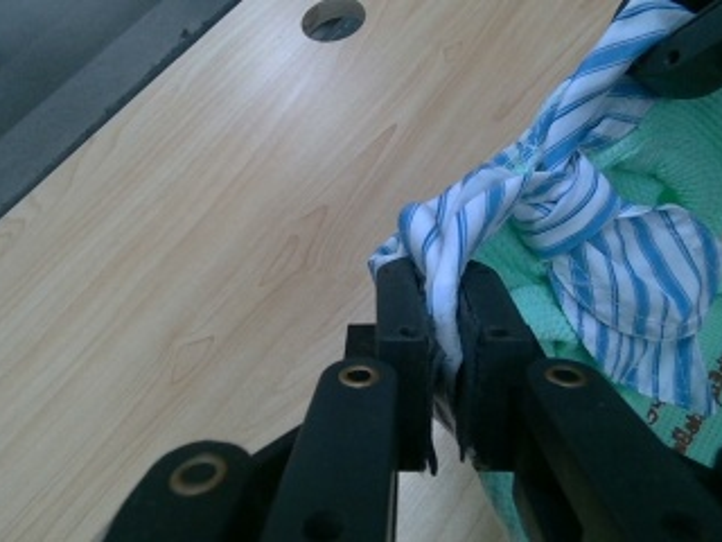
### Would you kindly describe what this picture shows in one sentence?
A black gripper is pinching a twisted blue-and-white striped cloth beside a green cloth with dark lettering, on a light wood-grain surface with a round hole in it.

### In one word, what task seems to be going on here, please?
Untying

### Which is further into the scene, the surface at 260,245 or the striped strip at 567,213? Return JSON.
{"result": "surface at 260,245"}

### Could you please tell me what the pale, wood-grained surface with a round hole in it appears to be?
A desk or tabletop

